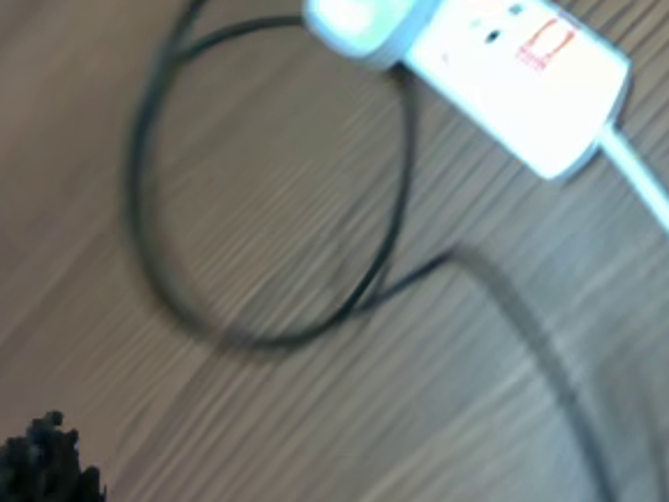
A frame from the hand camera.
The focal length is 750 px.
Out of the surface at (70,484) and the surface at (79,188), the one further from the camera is the surface at (79,188).
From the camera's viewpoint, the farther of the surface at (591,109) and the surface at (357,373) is the surface at (357,373).
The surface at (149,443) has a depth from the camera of 44 cm.
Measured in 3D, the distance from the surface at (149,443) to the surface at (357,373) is 13 cm.
